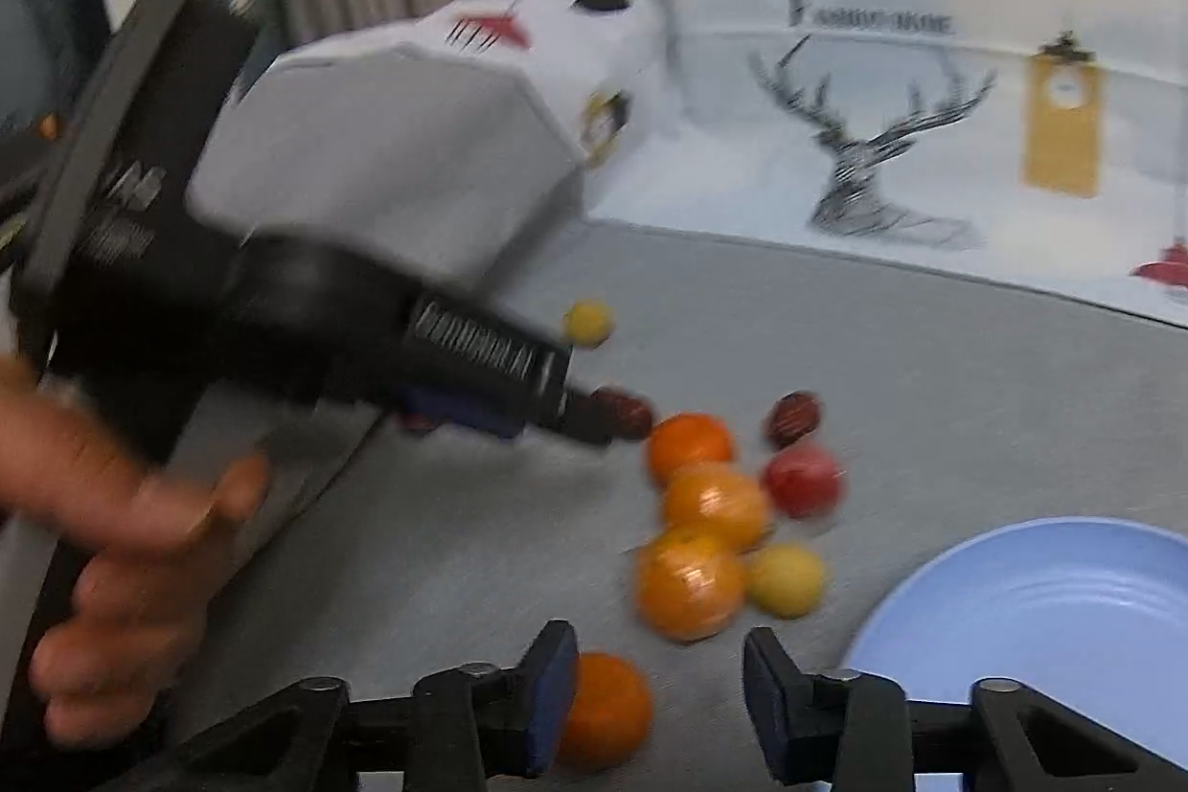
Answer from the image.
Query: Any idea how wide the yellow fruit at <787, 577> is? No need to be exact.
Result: My estimate is 3 centimetres.
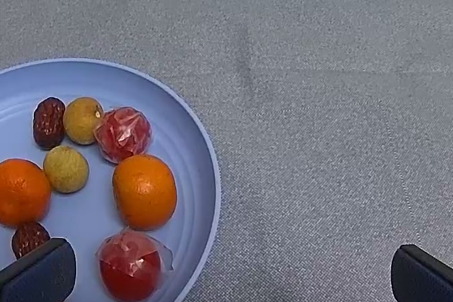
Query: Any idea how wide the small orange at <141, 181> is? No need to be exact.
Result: My estimate is 3 centimetres.
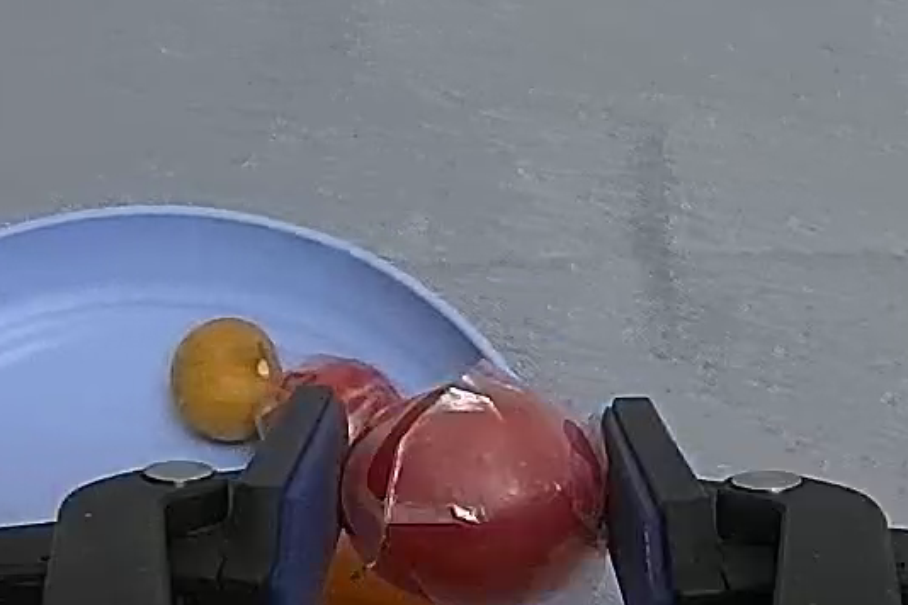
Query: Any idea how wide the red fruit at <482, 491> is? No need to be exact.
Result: My estimate is 3 centimetres.
